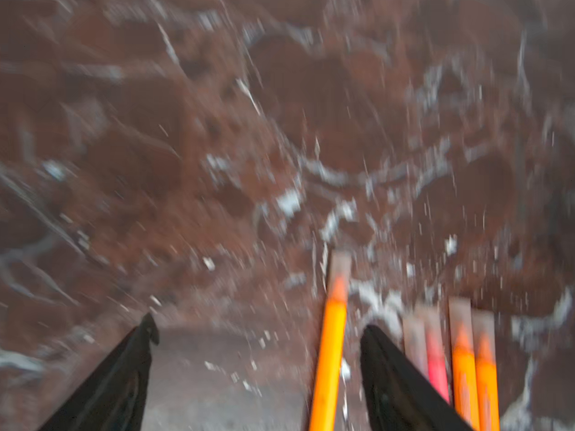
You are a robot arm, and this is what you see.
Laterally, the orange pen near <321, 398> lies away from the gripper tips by 4.9cm right.
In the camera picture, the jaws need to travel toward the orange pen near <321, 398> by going down.
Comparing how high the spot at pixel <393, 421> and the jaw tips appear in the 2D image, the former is lower.
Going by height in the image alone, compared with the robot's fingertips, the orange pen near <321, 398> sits lower.
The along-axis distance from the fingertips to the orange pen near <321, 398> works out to 6.4cm.
